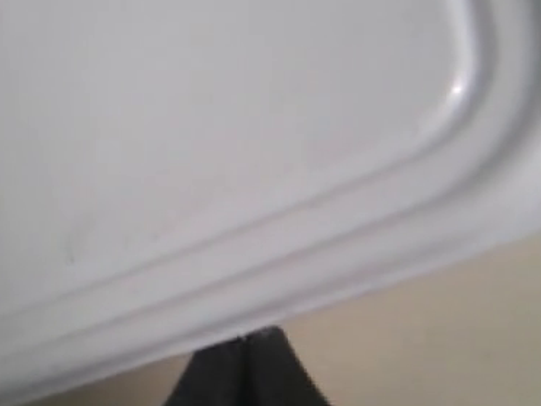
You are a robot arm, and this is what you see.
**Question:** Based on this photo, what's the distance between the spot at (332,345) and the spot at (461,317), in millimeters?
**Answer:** 30 millimeters

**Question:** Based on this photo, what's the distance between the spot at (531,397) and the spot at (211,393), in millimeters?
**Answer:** 84 millimeters

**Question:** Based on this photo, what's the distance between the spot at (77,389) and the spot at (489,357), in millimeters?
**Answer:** 110 millimeters

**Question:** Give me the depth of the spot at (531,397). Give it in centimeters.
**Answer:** 15.0 centimeters

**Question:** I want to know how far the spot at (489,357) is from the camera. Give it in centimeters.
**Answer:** 15.5 centimeters

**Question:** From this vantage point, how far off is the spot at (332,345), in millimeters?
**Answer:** 169 millimeters

